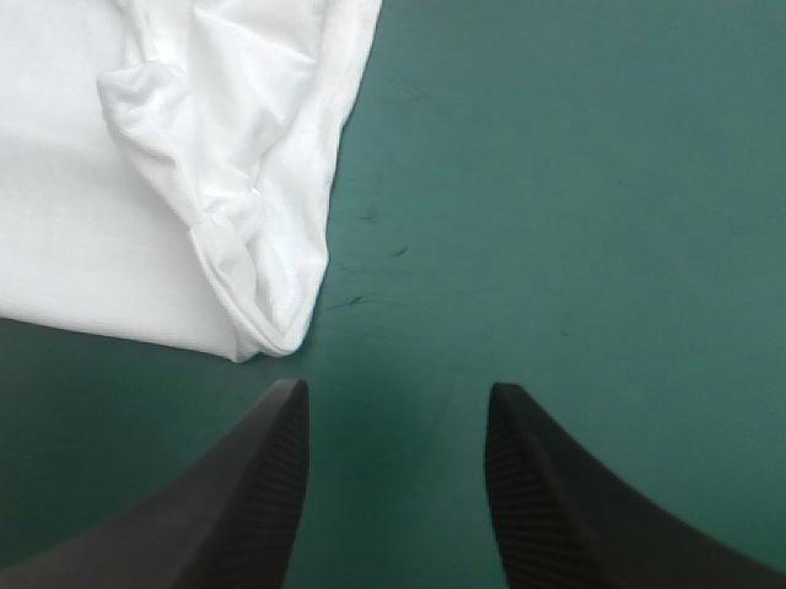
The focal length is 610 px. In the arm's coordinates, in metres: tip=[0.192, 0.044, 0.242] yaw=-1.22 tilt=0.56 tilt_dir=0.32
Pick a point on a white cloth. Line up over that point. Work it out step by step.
White cloth: at (225, 98)
Going straight down, the gripper lands at: (387, 403)
Offset right in the picture: about -0.082 m
Offset up in the picture: about 0.145 m
Picture right, in the arm's axes = (cos(yaw), sin(yaw)) = (cos(-1.22), sin(-1.22)) = (0.344, -0.939)
Picture up, in the arm's axes = (-sin(yaw), cos(yaw)) = (0.939, 0.344)
Move = offset right * picture right + offset up * picture up = -0.082 * (0.344, -0.939) + 0.145 * (0.939, 0.344) = (0.108, 0.127) m
New position = tip + move = (0.192, 0.044) + (0.108, 0.127) = (0.300, 0.171) m
Length of the move = sqrt(0.108^2 + 0.127^2) = 0.167 m
Lined up before the move (within 0.02 m)? 0.167 >= 0.02, so no
